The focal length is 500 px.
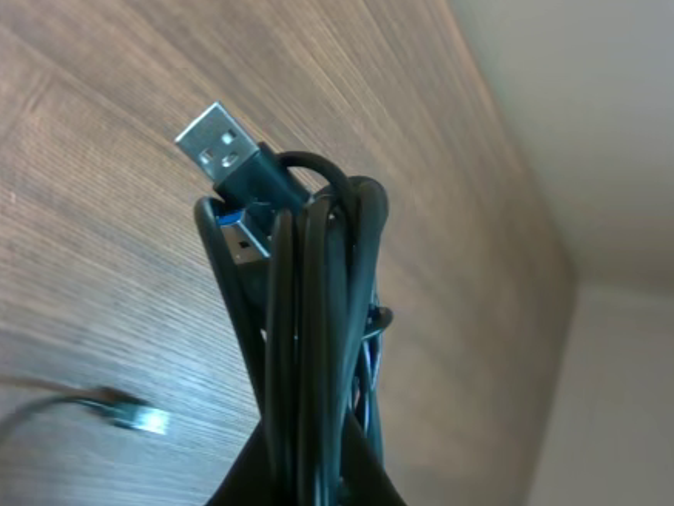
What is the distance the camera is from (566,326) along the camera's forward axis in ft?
2.93

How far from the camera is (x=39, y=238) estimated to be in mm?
207

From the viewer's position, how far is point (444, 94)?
18.41 inches

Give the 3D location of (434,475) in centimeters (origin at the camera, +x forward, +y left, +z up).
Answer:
(53.7, -10.3, -23.7)

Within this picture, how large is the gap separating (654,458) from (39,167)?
2.975 ft

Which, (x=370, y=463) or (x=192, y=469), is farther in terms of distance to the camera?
(x=192, y=469)

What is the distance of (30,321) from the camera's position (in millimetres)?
207

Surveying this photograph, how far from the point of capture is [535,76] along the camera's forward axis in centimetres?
51.7

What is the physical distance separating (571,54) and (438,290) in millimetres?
254

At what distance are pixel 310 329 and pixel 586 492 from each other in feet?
2.99

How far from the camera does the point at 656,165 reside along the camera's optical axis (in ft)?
1.90

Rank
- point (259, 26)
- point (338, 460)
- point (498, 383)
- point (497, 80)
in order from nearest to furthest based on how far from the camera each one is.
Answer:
1. point (338, 460)
2. point (259, 26)
3. point (497, 80)
4. point (498, 383)

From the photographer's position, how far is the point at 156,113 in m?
0.24

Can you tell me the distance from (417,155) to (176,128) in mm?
242

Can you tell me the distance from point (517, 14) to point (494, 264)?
0.27 metres

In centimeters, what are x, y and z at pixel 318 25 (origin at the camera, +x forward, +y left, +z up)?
(32.7, 1.2, 15.0)

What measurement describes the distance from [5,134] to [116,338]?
10.4 cm

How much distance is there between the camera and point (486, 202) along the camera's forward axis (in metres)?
0.57

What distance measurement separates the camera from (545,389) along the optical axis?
83.1 centimetres

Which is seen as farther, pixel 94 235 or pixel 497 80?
pixel 497 80

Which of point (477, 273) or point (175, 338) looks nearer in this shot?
point (175, 338)

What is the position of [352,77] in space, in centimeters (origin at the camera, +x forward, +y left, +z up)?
(36.0, -1.1, 12.6)

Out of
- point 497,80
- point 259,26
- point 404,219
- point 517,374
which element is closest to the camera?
point 259,26
